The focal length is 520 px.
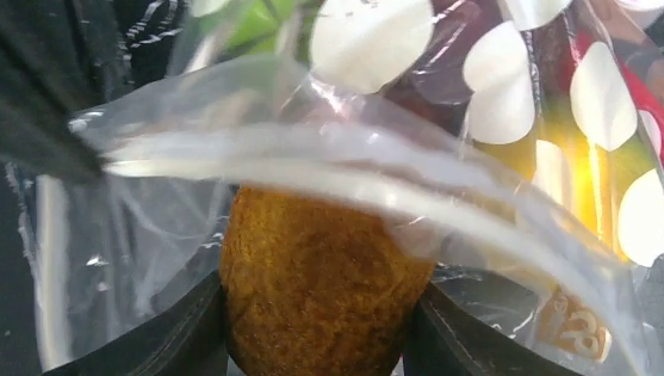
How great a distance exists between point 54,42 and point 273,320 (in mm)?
91

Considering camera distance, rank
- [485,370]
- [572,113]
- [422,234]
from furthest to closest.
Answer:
1. [572,113]
2. [422,234]
3. [485,370]

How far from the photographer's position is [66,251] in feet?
1.025

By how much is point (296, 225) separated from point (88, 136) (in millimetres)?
74

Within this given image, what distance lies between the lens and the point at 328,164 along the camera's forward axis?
0.360 ft

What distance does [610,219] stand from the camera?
0.471ft

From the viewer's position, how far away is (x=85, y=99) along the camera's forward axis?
142 mm

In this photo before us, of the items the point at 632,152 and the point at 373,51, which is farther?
the point at 632,152

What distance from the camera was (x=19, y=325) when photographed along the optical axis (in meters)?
0.320

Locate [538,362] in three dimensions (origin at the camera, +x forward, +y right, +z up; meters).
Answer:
(0.081, 0.033, -0.028)

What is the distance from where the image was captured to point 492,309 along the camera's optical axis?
248mm

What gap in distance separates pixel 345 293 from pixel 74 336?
26.9cm

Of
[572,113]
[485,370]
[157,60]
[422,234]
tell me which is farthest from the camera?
[157,60]

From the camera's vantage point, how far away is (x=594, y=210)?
0.141 meters

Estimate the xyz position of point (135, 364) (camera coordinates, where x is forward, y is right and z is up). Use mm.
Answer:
(78, -31, -27)

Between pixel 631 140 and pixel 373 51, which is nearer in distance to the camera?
pixel 373 51

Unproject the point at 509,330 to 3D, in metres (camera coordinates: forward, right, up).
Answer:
(0.247, 0.085, -0.068)

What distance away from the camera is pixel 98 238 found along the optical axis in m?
0.306

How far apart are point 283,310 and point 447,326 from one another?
0.113ft

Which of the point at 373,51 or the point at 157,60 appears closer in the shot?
the point at 373,51

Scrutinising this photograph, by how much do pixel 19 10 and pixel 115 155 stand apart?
4.4cm

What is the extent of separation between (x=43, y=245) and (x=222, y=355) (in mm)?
253

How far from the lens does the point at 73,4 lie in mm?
313
